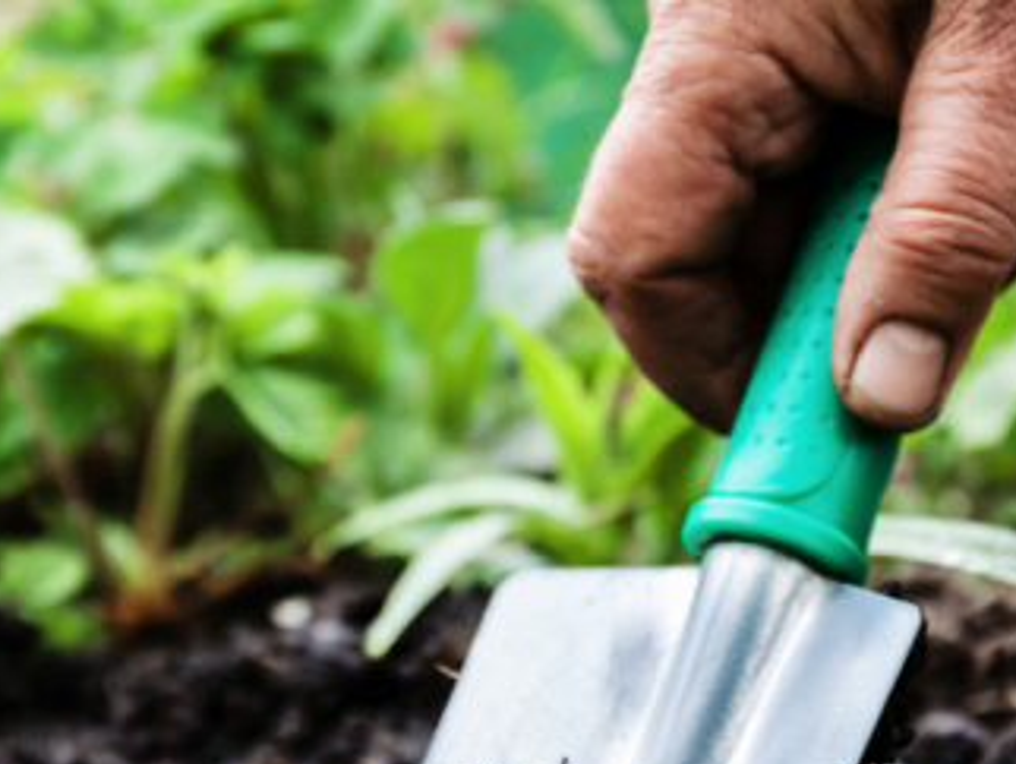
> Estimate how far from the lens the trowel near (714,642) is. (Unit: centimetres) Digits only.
29.5
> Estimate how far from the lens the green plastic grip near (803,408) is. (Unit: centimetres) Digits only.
30.5
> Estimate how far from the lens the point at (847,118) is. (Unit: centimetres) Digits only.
33.6
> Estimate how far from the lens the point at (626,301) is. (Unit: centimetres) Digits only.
33.9
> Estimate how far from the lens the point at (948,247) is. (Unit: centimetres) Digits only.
29.0
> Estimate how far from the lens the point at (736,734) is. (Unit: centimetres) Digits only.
29.1
